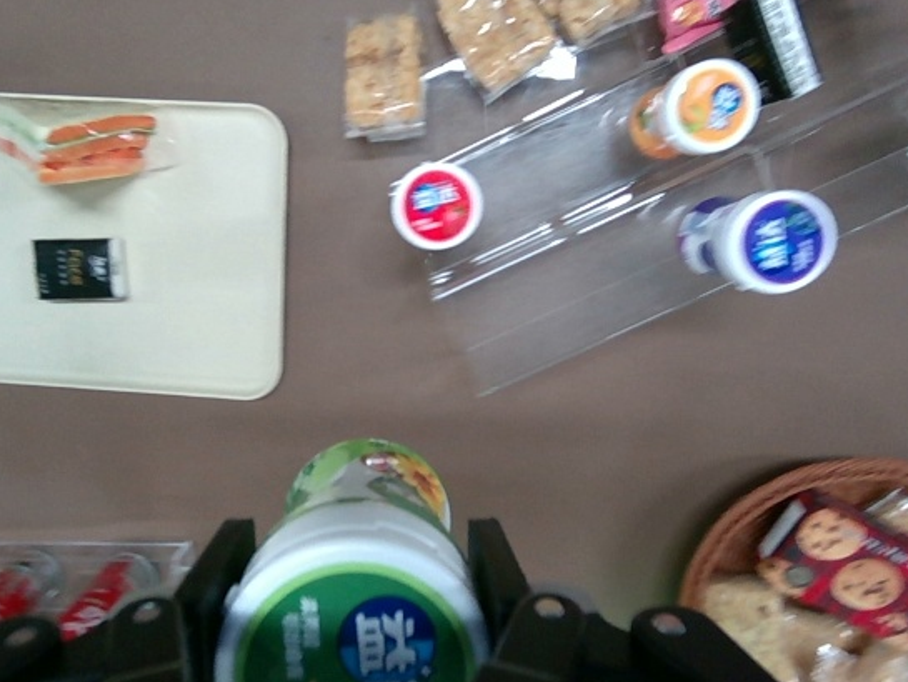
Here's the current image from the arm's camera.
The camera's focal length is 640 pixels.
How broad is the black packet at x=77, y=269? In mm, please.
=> 77
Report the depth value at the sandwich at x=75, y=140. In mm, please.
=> 501
